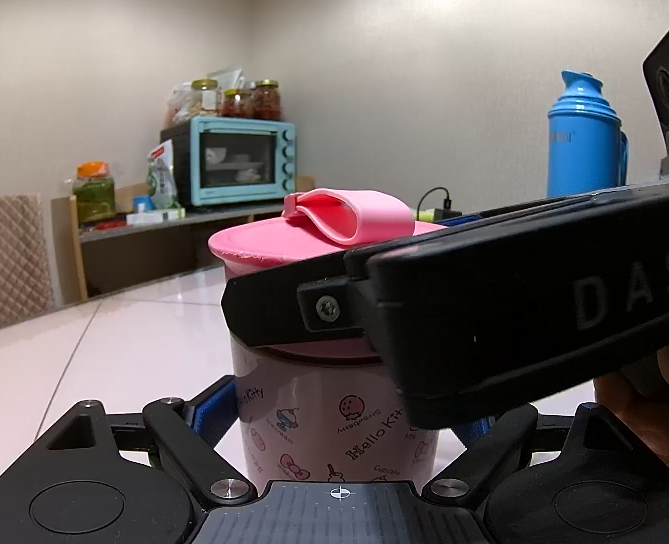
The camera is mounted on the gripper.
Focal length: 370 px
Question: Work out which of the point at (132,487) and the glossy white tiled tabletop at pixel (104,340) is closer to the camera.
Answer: The point at (132,487).

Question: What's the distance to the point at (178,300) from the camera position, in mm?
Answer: 480 mm.

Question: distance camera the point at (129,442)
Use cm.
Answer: 8.0 cm.

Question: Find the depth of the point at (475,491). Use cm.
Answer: 5.9 cm.

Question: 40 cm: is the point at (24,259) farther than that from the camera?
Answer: Yep.

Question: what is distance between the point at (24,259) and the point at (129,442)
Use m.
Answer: 1.097 m.

